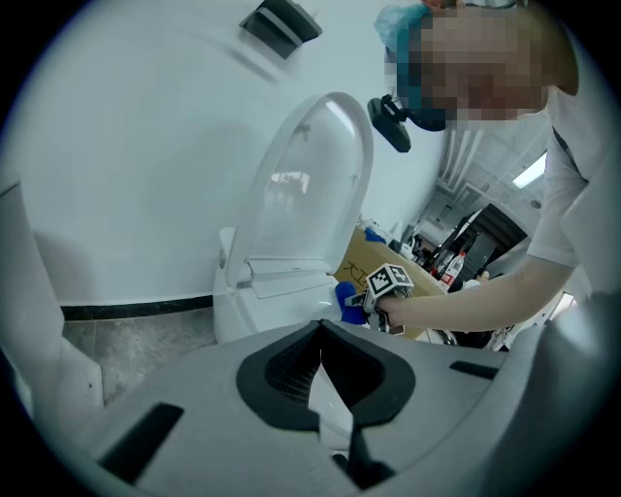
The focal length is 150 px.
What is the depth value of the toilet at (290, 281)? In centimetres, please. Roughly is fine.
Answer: 40 centimetres
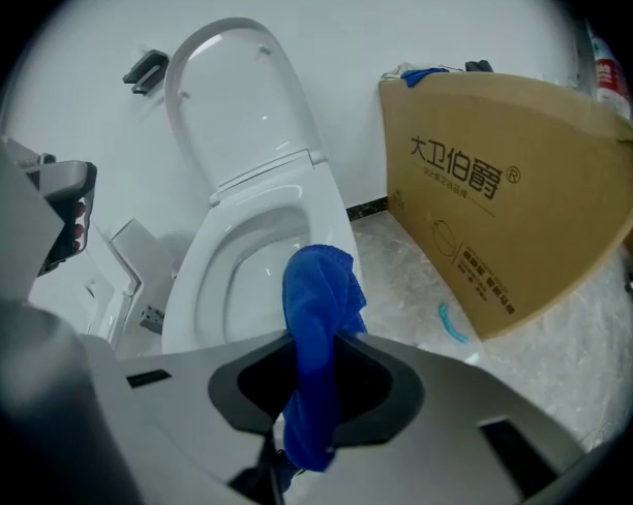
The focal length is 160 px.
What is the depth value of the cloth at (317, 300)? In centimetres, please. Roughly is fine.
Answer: 10 centimetres
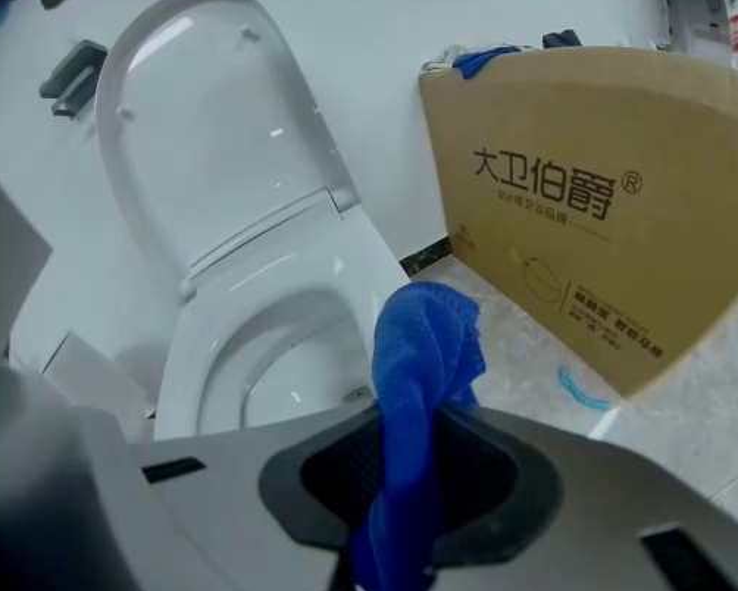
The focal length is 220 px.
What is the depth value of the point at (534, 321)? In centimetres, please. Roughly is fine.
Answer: 54 centimetres
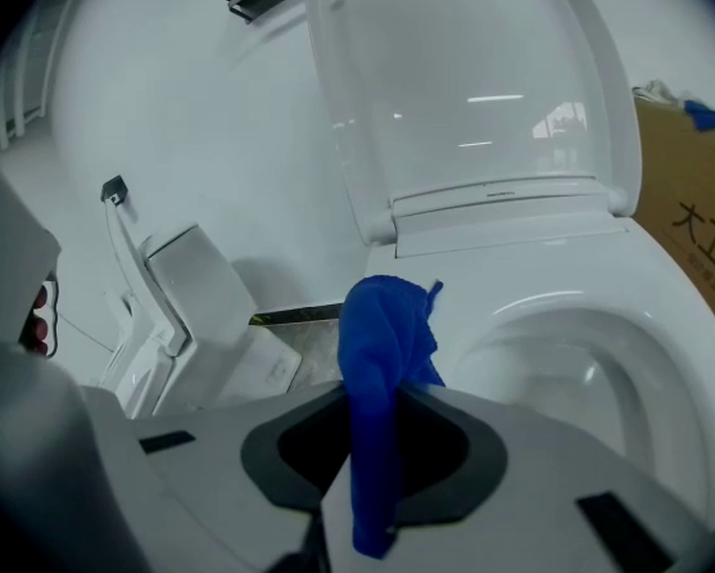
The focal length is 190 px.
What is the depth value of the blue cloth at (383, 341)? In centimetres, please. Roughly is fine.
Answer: 10 centimetres
